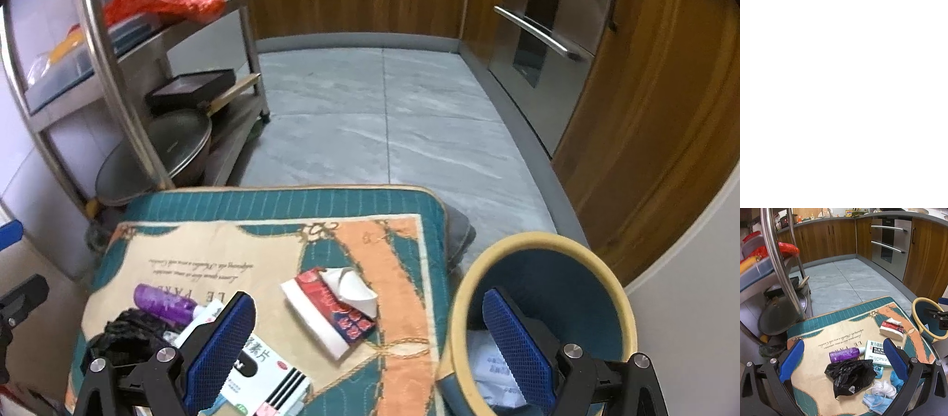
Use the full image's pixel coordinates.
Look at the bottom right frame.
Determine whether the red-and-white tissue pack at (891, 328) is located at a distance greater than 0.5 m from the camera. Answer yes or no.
No
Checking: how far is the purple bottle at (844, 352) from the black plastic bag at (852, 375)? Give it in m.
0.087 m
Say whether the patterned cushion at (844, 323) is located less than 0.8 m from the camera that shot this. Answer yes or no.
Yes
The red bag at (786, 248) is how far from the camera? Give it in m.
0.315 m
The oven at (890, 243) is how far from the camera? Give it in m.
0.712 m
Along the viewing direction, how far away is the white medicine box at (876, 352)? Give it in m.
0.258 m
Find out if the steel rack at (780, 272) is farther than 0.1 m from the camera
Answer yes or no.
Yes
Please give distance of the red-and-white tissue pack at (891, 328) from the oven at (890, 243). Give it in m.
0.878 m
